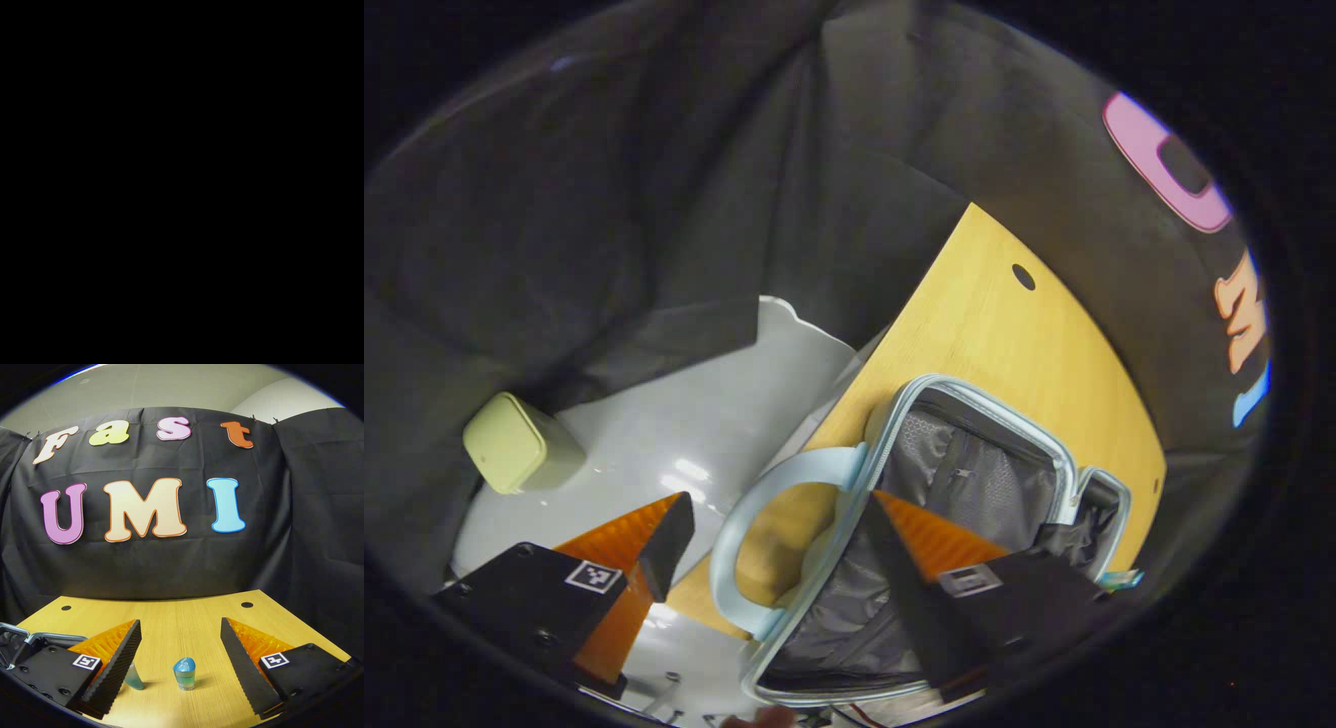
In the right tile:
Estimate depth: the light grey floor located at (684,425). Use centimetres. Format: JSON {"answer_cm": 79.2}
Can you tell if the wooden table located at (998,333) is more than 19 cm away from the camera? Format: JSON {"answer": true}
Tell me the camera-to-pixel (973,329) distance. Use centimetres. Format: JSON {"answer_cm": 38.8}
